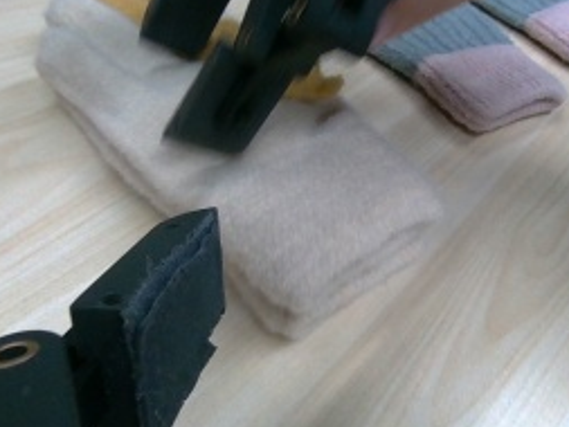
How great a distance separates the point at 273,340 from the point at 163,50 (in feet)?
0.417

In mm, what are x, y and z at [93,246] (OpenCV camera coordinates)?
(-67, 12, 186)

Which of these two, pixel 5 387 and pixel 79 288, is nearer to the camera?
pixel 5 387

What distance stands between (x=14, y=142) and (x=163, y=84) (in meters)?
0.064

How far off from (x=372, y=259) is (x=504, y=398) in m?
0.067

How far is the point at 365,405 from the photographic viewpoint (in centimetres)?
15.7

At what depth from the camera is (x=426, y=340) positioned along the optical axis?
172mm

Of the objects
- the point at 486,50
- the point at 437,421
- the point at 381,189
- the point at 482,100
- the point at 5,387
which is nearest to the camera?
the point at 5,387

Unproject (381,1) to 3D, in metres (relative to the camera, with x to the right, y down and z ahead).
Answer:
(0.024, -0.052, 0.116)

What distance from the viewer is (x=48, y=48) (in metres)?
0.211

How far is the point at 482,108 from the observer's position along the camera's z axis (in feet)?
0.754

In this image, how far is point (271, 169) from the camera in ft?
0.603

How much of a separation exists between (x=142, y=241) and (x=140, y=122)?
0.112 metres

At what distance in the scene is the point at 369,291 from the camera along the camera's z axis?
183mm

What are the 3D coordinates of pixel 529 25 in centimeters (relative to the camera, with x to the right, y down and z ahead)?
(16.5, -12.7, 30.5)

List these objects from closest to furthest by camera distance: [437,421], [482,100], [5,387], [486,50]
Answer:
[5,387], [437,421], [482,100], [486,50]

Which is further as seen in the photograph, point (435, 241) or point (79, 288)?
point (435, 241)

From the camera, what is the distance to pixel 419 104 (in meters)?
0.254

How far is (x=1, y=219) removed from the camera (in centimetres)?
18.9

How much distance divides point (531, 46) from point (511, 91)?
3.73 inches

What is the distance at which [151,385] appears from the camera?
0.240 feet

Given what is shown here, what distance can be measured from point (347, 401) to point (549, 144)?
0.181 m

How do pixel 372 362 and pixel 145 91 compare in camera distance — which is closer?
pixel 372 362
